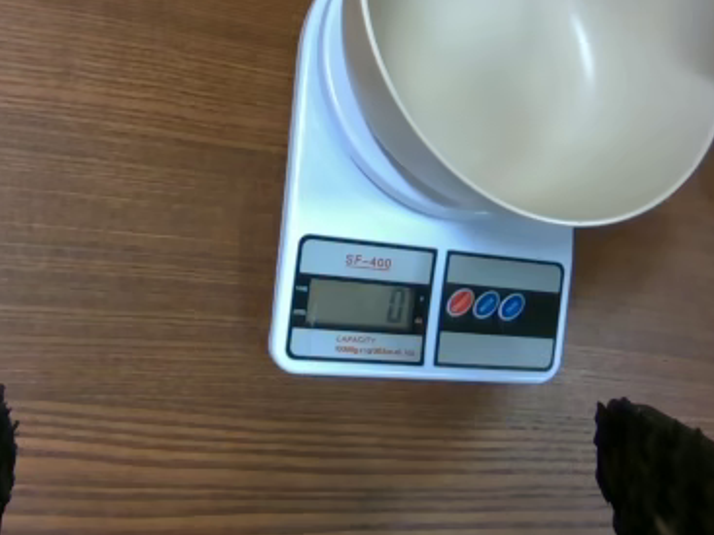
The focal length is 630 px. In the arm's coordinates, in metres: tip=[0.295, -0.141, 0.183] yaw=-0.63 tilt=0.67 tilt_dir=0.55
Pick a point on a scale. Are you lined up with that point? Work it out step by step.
Scale: at (421, 281)
Where the gripper would land, going straight down: (188, 347)
Error right in the picture ≈ 0.104 m
Error up in the picture ≈ 0.031 m
Picture right, in the arm's axes = (cos(yaw), sin(yaw)) = (cos(-0.63), sin(-0.63)) = (0.808, -0.589)
Picture up, in the arm's axes = (-sin(yaw), cos(yaw)) = (0.589, 0.808)
Move = error right · picture right + error up · picture up = 0.104 · (0.808, -0.589) + 0.031 · (0.589, 0.808) = (0.102, -0.036) m
Target = tip + move = (0.295, -0.141) + (0.102, -0.036) = (0.397, -0.177) m
Length of the move = √(0.102² + (-0.036)²) = 0.108 m
Lined up (within 0.02 m)? 0.108 ≥ 0.02, so no
